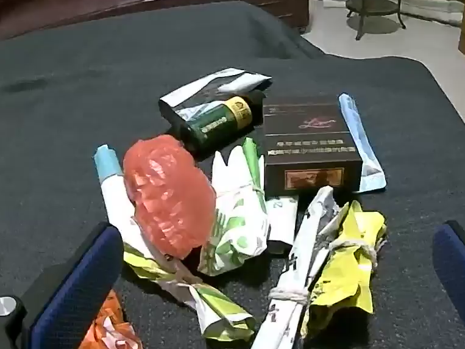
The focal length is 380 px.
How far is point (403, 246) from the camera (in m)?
0.177
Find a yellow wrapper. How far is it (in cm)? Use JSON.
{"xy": [348, 259], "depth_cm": 15.6}
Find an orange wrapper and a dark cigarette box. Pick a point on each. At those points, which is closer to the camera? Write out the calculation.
Orange wrapper: at (111, 344), depth ≈ 11.5 cm
Dark cigarette box: at (312, 149), depth ≈ 20.0 cm
Depths: 11.5 < 20.0
Closer: orange wrapper
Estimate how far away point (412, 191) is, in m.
0.207
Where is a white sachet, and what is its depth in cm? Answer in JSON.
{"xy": [284, 320], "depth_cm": 14.0}
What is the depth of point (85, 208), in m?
0.203
